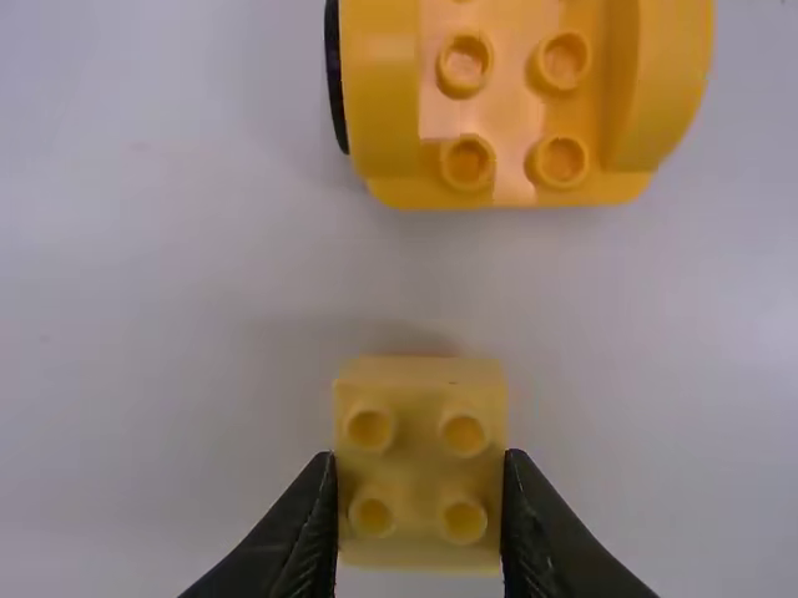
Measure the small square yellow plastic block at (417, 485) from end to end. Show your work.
Real size ≈ 4.1 cm
Endpoints: (415, 567), (422, 358)
Size in the image = √((422 − 415)² + (567 − 358)²) = 209 px
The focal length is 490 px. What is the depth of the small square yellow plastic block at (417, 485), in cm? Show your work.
Depth = focal length × real size / size in the image = 490 × 4.1 / 209 = 9.6 cm
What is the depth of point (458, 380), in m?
0.093
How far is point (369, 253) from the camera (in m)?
0.109
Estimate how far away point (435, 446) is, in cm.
9.0
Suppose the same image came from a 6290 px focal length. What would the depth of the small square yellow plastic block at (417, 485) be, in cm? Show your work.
Depth = focal length × real size / size in the image = 6290 × 4.1 / 209 = 123.4 cm
